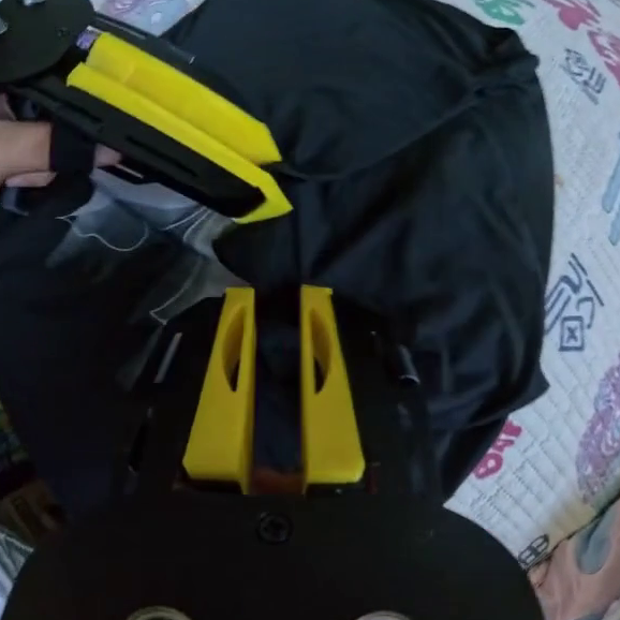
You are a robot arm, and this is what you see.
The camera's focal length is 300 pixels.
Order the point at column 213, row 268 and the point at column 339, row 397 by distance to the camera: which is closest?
the point at column 339, row 397
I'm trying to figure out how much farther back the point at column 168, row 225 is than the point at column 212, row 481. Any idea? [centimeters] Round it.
approximately 13 centimetres
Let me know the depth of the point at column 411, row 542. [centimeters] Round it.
approximately 4 centimetres
